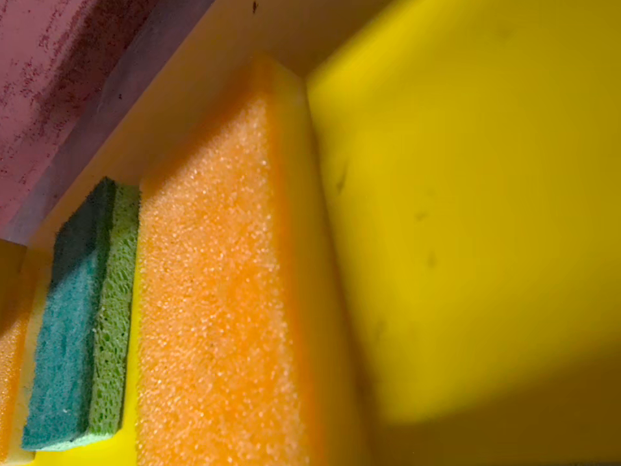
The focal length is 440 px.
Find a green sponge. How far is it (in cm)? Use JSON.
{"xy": [117, 282], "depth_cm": 20.1}
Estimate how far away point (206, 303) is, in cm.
12.1
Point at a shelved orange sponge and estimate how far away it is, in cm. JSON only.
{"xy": [252, 436], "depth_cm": 9.8}
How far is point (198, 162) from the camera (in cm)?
14.1
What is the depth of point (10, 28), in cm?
36.8
